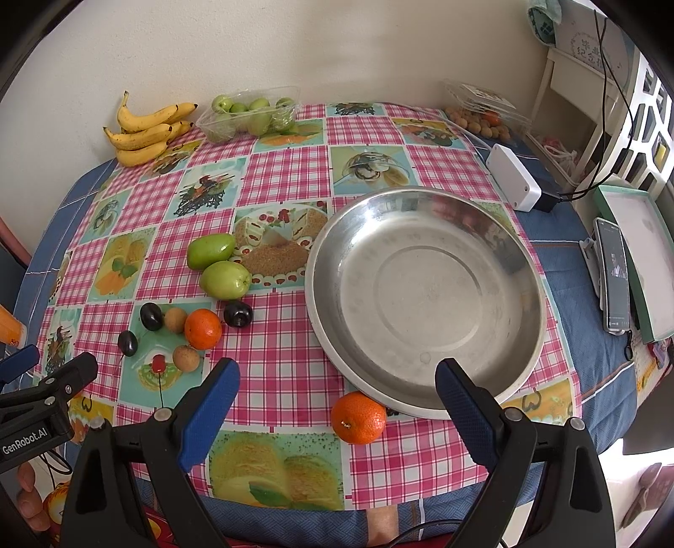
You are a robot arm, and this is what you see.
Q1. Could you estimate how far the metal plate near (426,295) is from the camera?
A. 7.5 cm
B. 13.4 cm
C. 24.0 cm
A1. C

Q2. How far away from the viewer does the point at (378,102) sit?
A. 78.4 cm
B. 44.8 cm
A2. B

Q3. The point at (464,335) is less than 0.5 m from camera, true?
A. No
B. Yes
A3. B

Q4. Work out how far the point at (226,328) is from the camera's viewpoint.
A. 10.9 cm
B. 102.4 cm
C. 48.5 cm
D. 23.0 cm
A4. D

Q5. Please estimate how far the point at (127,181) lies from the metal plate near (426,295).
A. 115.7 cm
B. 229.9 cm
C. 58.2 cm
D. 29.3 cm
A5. C

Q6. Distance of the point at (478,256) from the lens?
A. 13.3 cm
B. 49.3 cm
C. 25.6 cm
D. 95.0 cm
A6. C

